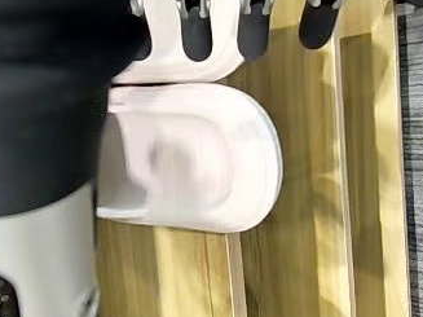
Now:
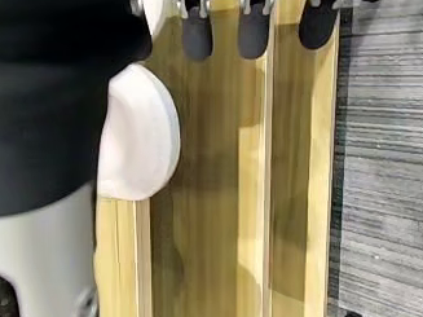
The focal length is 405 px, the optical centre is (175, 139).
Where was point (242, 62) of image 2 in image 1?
[307, 79]
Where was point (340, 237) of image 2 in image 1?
[417, 260]
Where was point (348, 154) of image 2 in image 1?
[416, 169]
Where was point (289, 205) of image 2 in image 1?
[359, 227]
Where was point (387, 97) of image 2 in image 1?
out of view
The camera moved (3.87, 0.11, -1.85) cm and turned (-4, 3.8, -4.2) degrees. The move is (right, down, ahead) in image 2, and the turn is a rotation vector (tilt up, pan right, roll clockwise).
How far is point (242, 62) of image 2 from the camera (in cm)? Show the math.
In image 1: (307, 79)
Lens distortion: small
With the camera's turn undone = (307, 79) rotated by (4, -3.8, 4.2) degrees = (284, 60)
Disparity in x = 284 - 242 = 42 px
Pixels from centre = 284 - 175 = 109 px
Depth = (focal length * move right - pixels from centre * move ahead) / disparity = (405 * 3.87 - 109 * (-1.85)) / 42 = (1567.35 - (-201.65)) / 42 = 1769 / 42 = 42.1 cm
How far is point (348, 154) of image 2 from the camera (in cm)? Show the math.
In image 1: (416, 169)
Lens distortion: small
With the camera's turn undone = (416, 169) rotated by (4, -3.8, 4.2) degrees = (378, 156)
Disparity in x = 378 - 348 = 30 px
Pixels from centre = 378 - 175 = 203 px
Depth = (focal length * move right - pixels from centre * move ahead) / disparity = (405 * 3.87 - 203 * (-1.85)) / 30 = (1567.35 - (-375.55)) / 30 = 1942.9 / 30 = 64.8 cm
